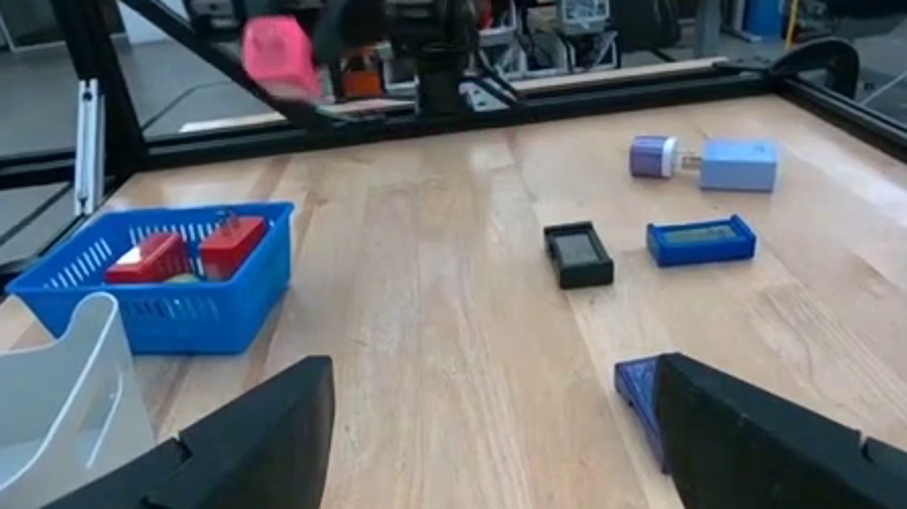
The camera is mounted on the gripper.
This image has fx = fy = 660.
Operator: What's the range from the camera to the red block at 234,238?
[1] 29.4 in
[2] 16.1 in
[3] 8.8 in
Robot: [2] 16.1 in
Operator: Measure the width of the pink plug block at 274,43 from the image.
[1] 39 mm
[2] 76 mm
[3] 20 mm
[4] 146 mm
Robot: [1] 39 mm
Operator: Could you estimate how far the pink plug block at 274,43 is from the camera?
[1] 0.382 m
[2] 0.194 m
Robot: [1] 0.382 m
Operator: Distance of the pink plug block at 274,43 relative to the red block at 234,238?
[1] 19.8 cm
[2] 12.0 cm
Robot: [2] 12.0 cm
